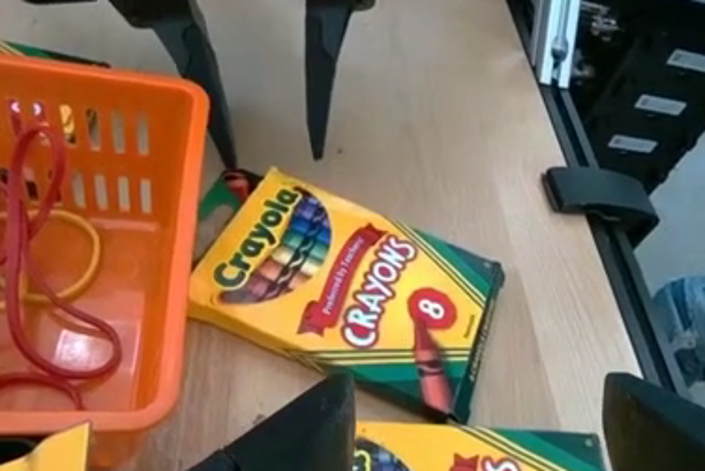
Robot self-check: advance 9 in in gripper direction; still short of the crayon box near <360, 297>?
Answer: no
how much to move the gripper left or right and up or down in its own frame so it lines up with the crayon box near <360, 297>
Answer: Move 1.3 in to the left and 0.9 in down.
